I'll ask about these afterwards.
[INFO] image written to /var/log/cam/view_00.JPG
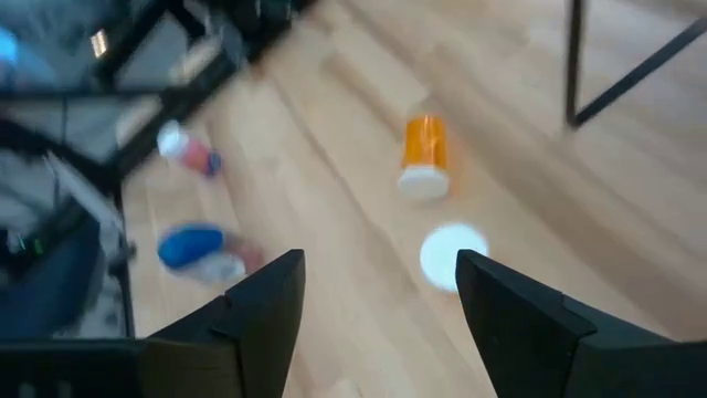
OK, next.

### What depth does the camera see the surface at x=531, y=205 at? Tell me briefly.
About 28.9 cm.

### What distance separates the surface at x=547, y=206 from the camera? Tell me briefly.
Depth: 28.3 cm.

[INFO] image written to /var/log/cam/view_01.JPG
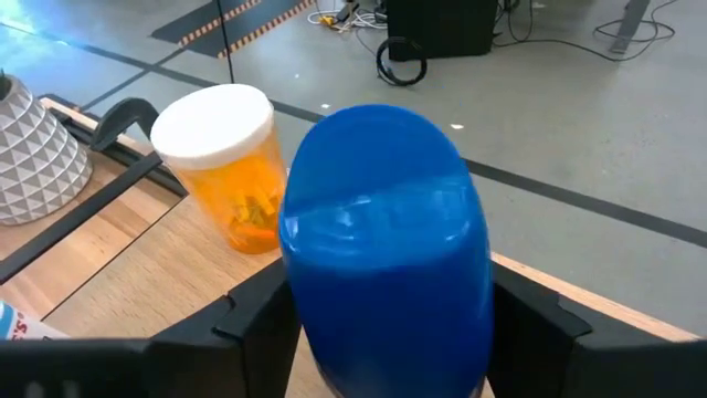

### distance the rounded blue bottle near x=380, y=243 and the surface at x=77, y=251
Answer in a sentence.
That's roughly 44.4 cm.

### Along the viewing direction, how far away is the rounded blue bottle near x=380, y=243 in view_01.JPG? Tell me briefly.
Approximately 6.6 cm.

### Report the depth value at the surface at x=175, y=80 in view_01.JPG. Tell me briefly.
Around 250.9 cm.

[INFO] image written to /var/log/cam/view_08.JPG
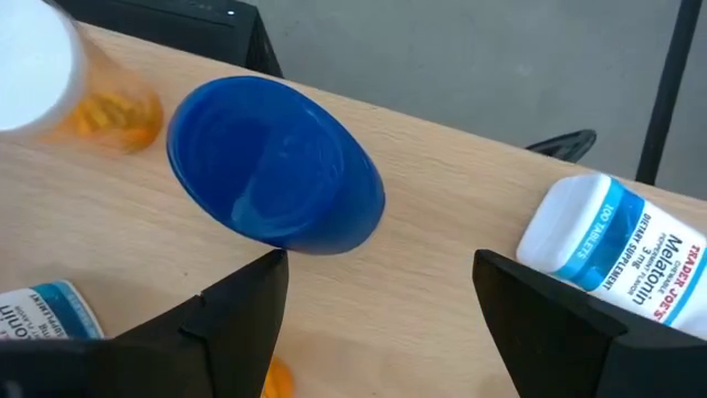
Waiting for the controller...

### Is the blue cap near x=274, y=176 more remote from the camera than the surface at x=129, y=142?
no

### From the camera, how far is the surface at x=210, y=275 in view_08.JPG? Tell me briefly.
Maybe 17.8 cm.

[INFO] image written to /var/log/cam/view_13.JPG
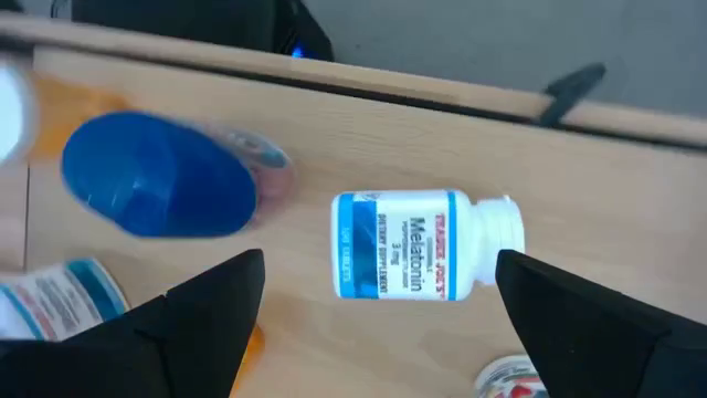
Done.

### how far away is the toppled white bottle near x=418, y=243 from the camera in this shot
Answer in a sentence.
I'd say 15.7 cm.

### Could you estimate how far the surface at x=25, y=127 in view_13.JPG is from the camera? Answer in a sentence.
The camera is 15.4 cm from the surface at x=25, y=127 in view_13.JPG.

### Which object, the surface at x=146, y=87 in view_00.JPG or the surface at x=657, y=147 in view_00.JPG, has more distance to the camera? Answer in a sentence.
It's the surface at x=146, y=87 in view_00.JPG.

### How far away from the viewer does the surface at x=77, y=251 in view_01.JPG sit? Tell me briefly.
Looks like 38.7 cm.

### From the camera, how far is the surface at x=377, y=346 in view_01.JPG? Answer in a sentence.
I'd say 7.0 cm.

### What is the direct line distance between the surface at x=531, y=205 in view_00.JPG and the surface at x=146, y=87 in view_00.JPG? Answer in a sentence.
The distance is about 56.0 cm.

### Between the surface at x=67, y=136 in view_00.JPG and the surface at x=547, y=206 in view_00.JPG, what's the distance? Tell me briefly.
Straight line: 67.9 cm.

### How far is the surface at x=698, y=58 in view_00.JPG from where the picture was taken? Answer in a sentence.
The camera is 27.5 cm from the surface at x=698, y=58 in view_00.JPG.

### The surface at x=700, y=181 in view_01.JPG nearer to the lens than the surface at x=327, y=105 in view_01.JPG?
yes

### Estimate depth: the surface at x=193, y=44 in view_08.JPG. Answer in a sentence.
I'd say 66.4 cm.

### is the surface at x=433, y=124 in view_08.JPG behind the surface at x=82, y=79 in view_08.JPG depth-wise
yes

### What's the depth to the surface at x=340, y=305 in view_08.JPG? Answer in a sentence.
The surface at x=340, y=305 in view_08.JPG sits about 18.0 cm away.

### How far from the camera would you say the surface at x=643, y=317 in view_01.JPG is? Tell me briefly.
Close to 13.3 cm.

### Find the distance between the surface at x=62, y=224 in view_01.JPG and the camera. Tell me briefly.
Approximately 15.4 cm.

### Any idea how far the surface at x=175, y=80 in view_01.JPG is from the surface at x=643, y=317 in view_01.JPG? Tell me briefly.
~287.7 cm

